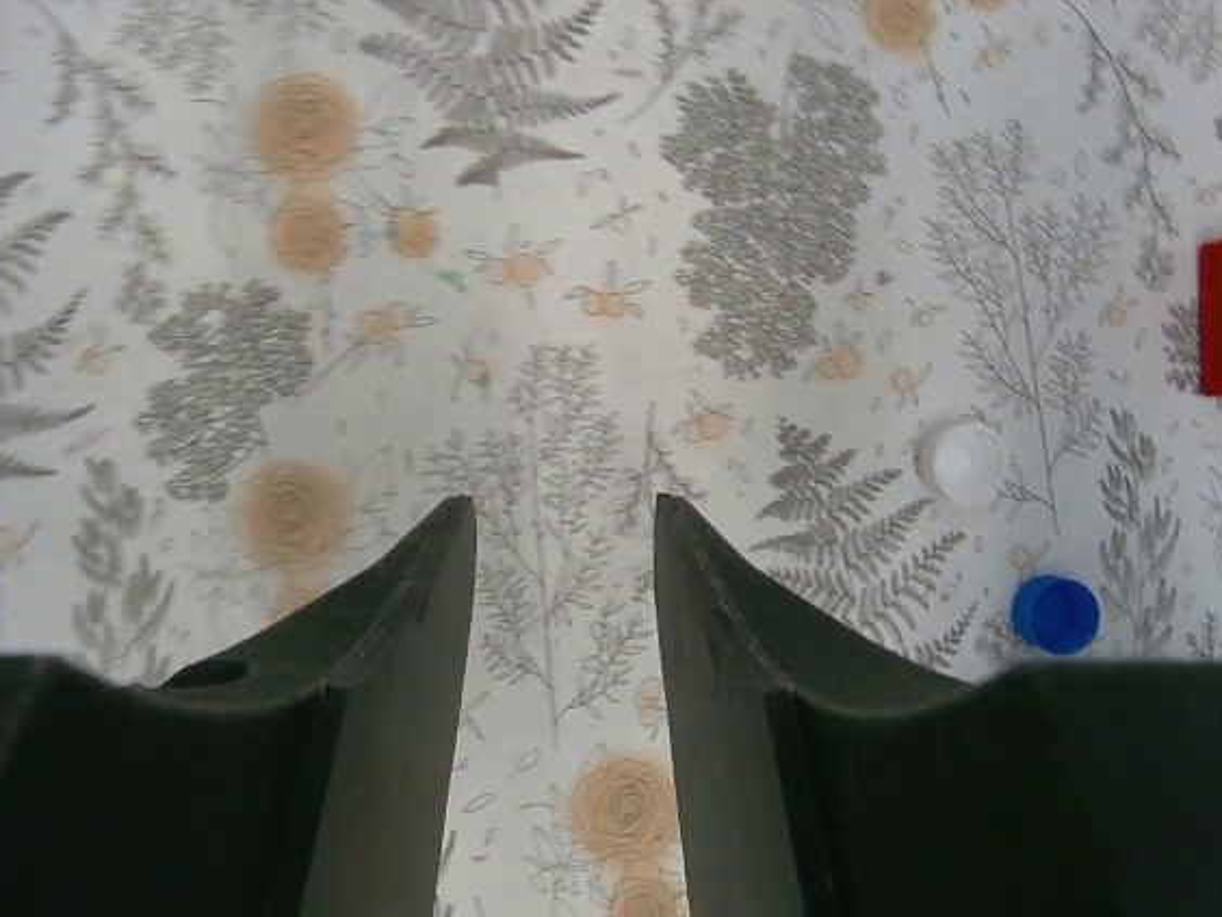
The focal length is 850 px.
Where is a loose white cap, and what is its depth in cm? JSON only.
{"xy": [960, 460], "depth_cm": 32.6}
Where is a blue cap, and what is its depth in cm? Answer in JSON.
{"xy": [1056, 614], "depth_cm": 33.4}
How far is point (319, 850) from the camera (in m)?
0.062
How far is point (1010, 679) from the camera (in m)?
0.035
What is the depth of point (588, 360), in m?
0.329
